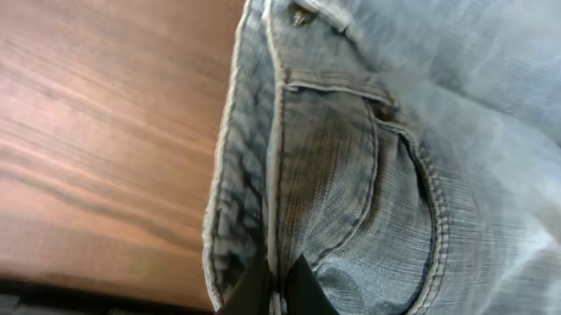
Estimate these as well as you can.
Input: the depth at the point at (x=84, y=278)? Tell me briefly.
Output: The camera is 11.4 inches from the point at (x=84, y=278).
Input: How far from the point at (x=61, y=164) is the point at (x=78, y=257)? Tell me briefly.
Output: About 4.3 inches apart.
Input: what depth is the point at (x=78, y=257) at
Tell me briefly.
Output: I'd estimate 10.8 inches.
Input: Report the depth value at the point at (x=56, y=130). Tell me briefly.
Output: It's 8.2 inches away.
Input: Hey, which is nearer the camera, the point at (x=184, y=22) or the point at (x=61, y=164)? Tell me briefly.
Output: Looks like the point at (x=184, y=22).
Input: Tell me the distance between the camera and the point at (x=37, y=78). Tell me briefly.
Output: Looks like 7.5 inches.
